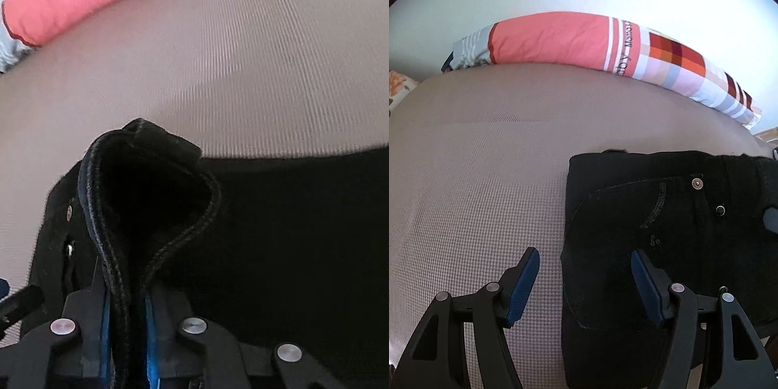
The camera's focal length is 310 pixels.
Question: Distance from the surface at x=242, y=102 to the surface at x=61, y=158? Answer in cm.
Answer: Approx. 22.0 cm.

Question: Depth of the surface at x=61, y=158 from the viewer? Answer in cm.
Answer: Approx. 34.6 cm.

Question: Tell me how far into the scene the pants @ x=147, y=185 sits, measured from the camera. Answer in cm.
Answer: Approx. 11.7 cm.

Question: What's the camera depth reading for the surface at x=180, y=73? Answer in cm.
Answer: Approx. 30.2 cm.

